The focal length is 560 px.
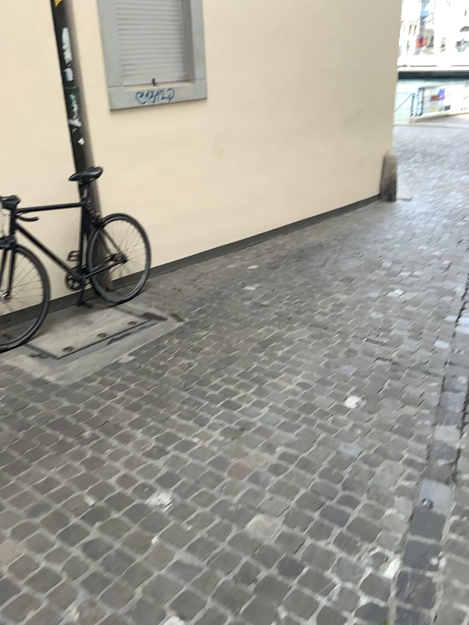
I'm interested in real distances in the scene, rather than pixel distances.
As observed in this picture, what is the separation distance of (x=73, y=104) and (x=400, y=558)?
3.44 m

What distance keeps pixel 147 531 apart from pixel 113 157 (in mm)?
3033

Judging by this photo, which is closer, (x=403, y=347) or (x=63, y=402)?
(x=63, y=402)

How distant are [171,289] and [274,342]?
50.7 inches

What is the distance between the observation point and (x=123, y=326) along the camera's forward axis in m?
3.93

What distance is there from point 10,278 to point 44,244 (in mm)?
439

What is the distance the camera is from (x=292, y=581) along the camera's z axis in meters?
1.83

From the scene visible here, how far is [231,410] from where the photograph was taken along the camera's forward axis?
2841 millimetres

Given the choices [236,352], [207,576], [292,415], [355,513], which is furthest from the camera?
[236,352]

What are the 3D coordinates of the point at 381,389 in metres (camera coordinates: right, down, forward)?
(0.81, 0.42, 3.06)

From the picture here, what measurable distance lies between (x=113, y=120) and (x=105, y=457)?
2.70 metres

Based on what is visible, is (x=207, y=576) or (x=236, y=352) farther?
(x=236, y=352)

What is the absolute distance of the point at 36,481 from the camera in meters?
2.31

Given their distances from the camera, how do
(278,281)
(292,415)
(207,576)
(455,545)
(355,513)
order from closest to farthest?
1. (207,576)
2. (455,545)
3. (355,513)
4. (292,415)
5. (278,281)

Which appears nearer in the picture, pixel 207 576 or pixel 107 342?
pixel 207 576

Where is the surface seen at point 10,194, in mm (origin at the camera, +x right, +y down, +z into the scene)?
(-1451, -764, 3619)

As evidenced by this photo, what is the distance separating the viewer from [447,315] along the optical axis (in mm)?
4146

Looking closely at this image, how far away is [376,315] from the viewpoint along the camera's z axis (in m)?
4.12

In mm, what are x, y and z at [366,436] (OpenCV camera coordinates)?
(615, 581, 2621)

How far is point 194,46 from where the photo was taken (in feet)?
15.4

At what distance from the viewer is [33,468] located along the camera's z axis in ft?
7.85

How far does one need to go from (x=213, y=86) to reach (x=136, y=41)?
88 cm

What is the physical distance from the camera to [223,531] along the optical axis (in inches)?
80.1
